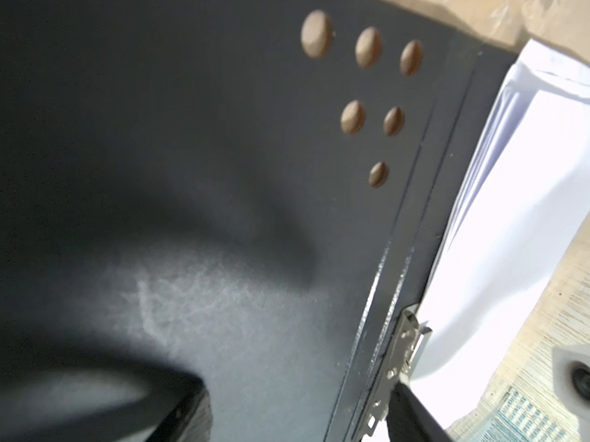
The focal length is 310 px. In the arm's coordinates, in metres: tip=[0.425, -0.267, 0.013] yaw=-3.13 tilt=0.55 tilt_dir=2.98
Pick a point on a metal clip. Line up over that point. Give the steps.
Metal clip: at (402, 355)
Where the gripper would land: (272, 361)
Gap right in the image ≈ 0.065 m
Gap up in the image ≈ -0.035 m
Image right, in the arm's axes = (cos(yaw), sin(yaw)) = (cos(-3.13), sin(-3.13)) = (-1.000, -0.012)
Image up, in the arm's axes = (-sin(yaw), cos(yaw)) = (0.012, -1.000)
Move = gap right · image right + gap up · image up = 0.065 · (-1.000, -0.012) + (-0.035) · (0.012, -1.000) = (-0.065, 0.034) m
Target = tip + move = (0.425, -0.267) + (-0.065, 0.034) = (0.360, -0.233) m
Length of the move = √((-0.065)² + 0.034²) = 0.073 m
Lined up to begin with (within 0.02 m)? 0.073 ≥ 0.02, so no
